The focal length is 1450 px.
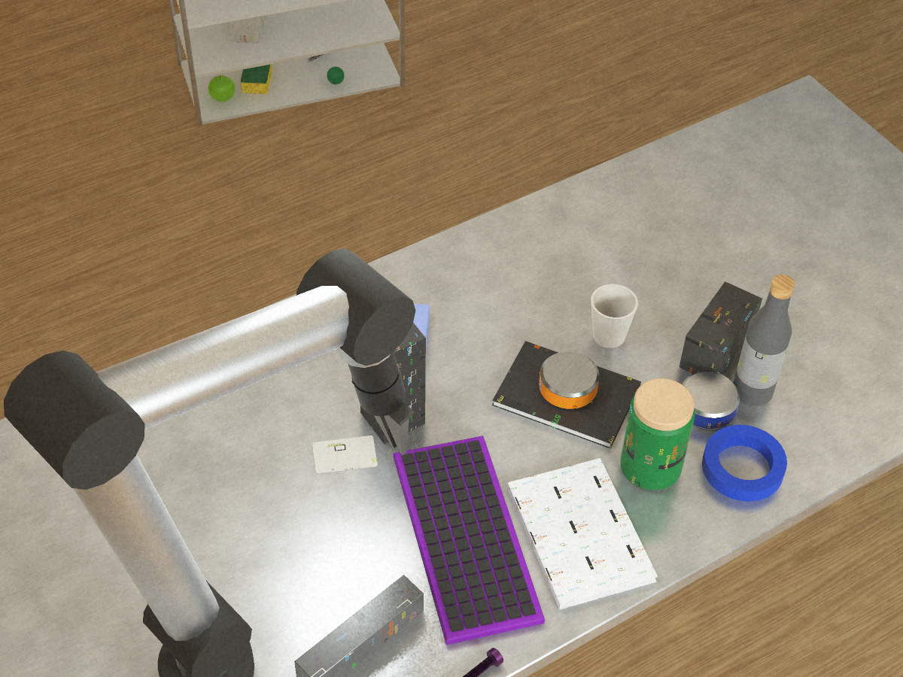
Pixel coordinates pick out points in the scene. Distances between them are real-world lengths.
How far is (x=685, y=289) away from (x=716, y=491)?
14.91 inches

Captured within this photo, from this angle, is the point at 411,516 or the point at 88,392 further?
the point at 411,516

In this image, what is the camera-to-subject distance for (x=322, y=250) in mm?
3186

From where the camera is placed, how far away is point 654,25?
3729mm

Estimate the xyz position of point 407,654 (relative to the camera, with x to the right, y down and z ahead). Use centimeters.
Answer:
(-5.6, 39.9, 182.9)

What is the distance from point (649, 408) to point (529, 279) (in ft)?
1.38

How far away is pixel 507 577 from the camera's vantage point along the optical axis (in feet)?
6.18

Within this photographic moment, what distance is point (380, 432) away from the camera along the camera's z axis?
2034mm

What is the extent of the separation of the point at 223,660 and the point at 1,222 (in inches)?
70.75

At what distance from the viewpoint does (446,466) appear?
2.00 metres

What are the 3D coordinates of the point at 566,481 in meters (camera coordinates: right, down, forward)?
(0.158, 0.196, 1.990)

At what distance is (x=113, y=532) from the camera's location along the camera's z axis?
1447 mm

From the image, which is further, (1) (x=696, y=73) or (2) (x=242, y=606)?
(1) (x=696, y=73)

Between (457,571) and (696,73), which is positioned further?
(696,73)

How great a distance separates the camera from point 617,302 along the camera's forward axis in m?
2.16

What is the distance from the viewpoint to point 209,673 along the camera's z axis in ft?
5.60

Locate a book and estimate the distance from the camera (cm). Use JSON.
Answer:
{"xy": [576, 422], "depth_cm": 205.8}

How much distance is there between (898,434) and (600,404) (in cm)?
42.7
